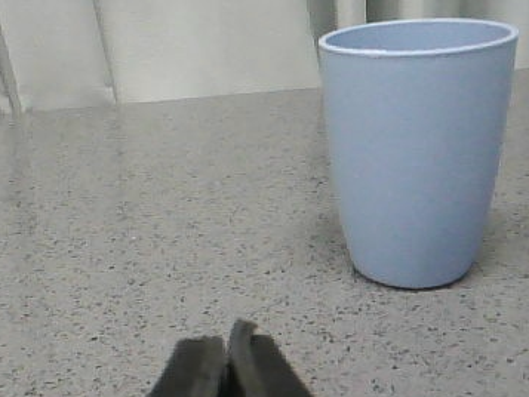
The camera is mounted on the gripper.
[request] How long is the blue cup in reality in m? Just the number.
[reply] 0.122
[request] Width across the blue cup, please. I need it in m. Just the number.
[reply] 0.068
